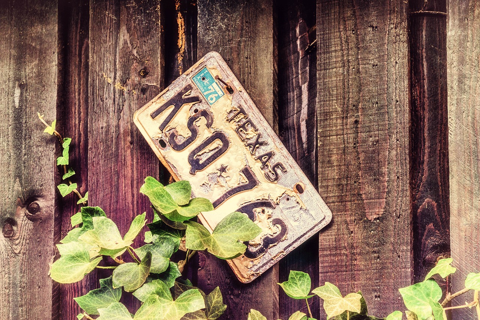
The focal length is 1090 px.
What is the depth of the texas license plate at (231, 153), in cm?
159.3
